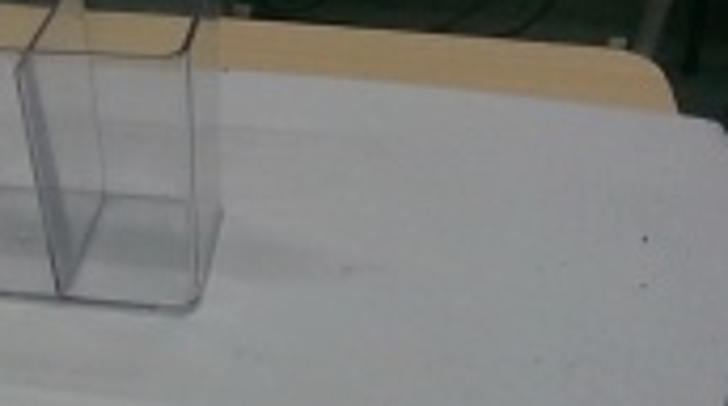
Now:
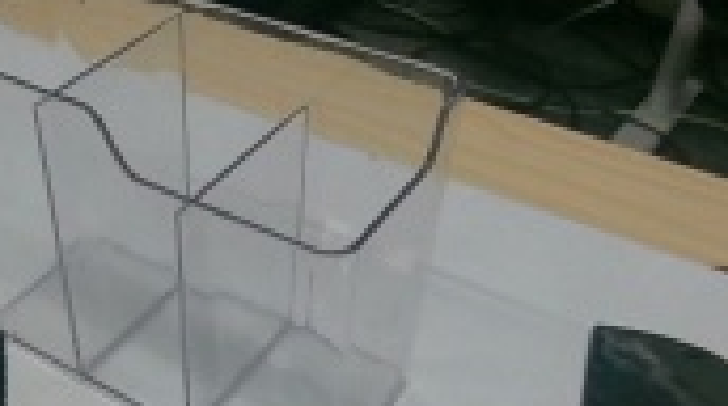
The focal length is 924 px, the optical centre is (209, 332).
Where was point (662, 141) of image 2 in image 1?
hidden
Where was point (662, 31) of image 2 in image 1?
out of view
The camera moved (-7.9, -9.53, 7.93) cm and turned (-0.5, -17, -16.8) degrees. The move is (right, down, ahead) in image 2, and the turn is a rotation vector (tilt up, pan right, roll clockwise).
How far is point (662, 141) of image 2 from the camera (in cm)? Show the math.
Match in image 1: hidden, so can't triangulate
Estimated depth ≈ 149.8 cm
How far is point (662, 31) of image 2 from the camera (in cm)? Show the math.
Match in image 1: out of view, so can't triangulate
Estimated depth ≈ 163.0 cm
